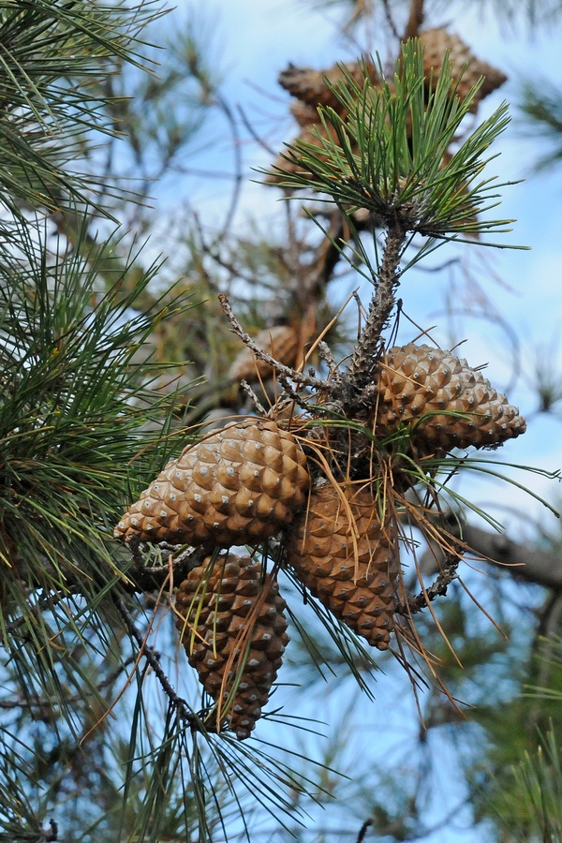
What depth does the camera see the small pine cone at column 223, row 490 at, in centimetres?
The depth is 67.1 cm.
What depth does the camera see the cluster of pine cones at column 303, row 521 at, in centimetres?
The depth is 70.8 cm.
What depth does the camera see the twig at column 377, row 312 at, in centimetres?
The depth is 69.4 cm.
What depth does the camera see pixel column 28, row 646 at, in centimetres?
The depth is 86.3 cm.
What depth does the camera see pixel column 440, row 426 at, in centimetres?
The depth is 69.8 cm.
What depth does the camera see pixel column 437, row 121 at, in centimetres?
The depth is 68.7 cm.
